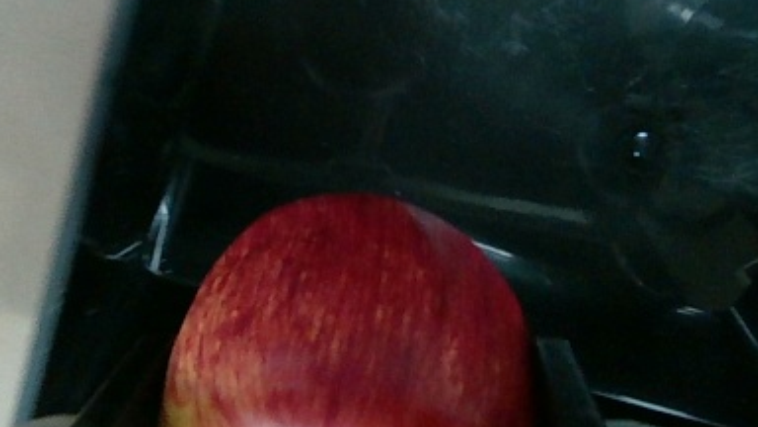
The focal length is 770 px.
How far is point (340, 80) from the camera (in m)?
0.248
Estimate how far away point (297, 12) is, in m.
0.239
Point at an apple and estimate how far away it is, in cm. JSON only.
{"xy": [348, 426], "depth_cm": 11.6}
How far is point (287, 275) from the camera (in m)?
0.128
